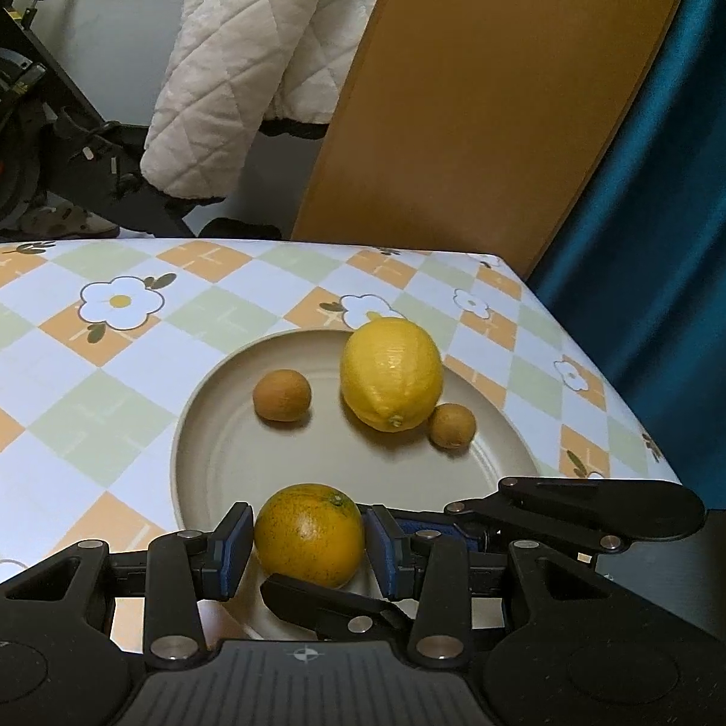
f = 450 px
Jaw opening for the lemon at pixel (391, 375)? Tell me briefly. The lemon at pixel (391, 375) measures 5.4 centimeters across.
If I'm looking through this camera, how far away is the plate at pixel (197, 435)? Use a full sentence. The range from the camera to the plate at pixel (197, 435) is 19.8 centimeters.
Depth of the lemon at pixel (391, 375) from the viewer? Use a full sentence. The lemon at pixel (391, 375) is at a depth of 21.5 centimeters.
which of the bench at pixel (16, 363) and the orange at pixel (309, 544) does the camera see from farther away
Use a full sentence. Of the bench at pixel (16, 363) and the orange at pixel (309, 544), the more remote from the camera is the bench.
